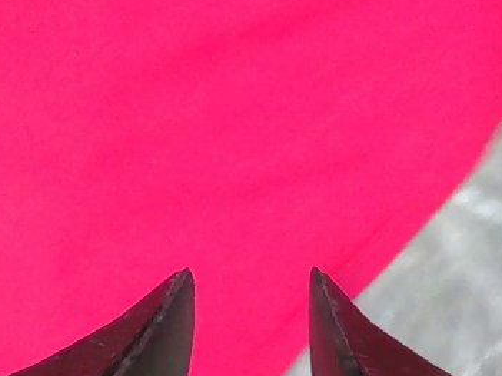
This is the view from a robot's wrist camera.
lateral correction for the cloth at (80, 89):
left
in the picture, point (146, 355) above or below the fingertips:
below
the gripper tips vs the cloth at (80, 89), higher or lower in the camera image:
lower
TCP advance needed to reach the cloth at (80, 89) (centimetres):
10.5
